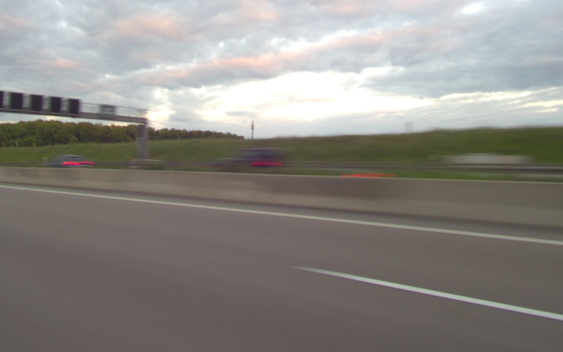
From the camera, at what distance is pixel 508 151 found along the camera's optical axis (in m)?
30.0

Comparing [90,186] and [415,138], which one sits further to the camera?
[415,138]

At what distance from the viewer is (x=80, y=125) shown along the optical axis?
140 ft

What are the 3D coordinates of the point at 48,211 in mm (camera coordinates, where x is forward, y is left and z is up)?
(11356, 6134, -921)

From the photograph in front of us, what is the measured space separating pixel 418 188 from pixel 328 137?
103 feet

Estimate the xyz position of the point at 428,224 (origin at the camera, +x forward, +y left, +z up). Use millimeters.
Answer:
(9035, -2811, -890)

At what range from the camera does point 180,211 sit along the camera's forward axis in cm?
1123

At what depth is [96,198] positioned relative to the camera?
573 inches

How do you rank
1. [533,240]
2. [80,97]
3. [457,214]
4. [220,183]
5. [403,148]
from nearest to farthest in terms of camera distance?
[533,240] → [457,214] → [220,183] → [403,148] → [80,97]

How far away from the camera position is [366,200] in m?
10.6

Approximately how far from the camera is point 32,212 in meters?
11.1

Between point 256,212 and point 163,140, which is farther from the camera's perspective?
point 163,140

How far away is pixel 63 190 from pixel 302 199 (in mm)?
11448

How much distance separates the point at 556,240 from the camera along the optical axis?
294 inches

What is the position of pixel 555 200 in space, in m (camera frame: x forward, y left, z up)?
(8.55, -4.86, -0.40)

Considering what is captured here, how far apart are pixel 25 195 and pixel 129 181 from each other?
4025mm

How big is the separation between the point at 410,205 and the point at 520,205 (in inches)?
78.9

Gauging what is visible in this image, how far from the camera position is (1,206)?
12.5 meters

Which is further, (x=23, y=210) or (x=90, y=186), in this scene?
(x=90, y=186)

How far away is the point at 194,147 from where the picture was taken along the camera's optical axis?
161ft

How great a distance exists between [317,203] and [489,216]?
3.78m

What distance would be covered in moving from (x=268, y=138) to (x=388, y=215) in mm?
34796

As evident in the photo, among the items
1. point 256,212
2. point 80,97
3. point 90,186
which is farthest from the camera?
point 80,97
